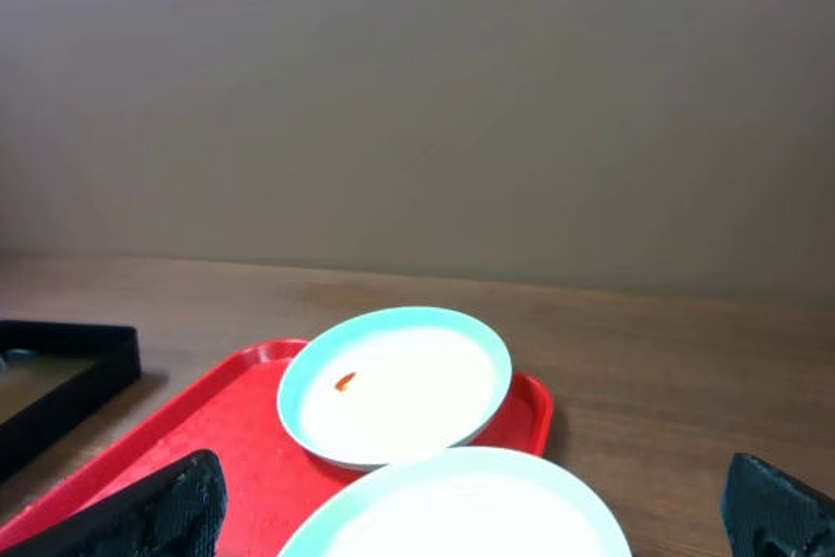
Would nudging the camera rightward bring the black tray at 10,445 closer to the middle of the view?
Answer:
No
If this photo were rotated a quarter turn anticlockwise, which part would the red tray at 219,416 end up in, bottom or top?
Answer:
Bottom
